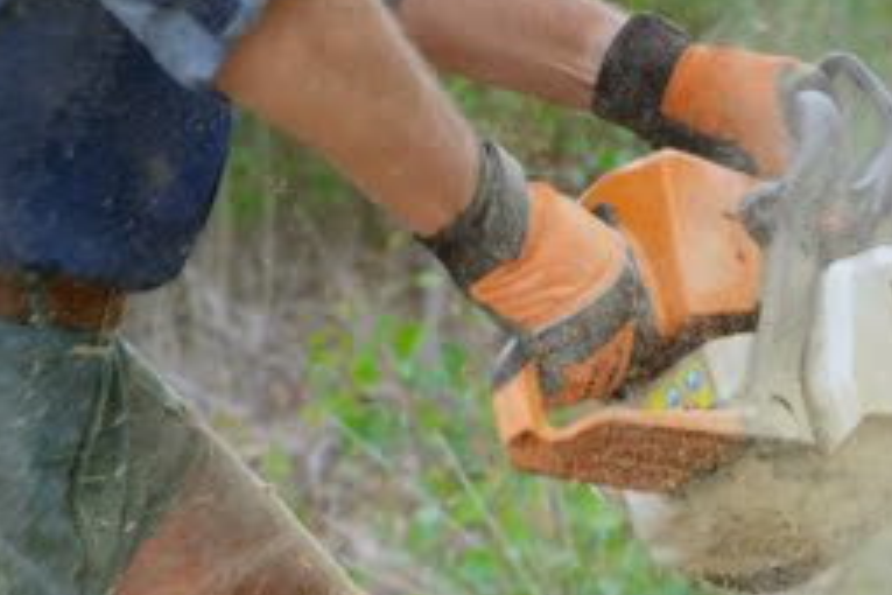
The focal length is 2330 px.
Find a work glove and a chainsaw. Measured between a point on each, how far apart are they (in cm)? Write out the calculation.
Work glove: pixel (550, 281), depth ≈ 168.3 cm
Chainsaw: pixel (781, 355), depth ≈ 174.4 cm
Offset in the image plane ≈ 17.7 cm
Depth offset = 174.4 − 168.3 = 6.1 cm
Distance = √(offset in the image plane² + depth offset²) = √(17.7² + 6.1²) = 18.7 cm
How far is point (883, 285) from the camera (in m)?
1.71
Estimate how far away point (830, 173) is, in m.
1.78
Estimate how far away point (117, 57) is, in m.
1.62
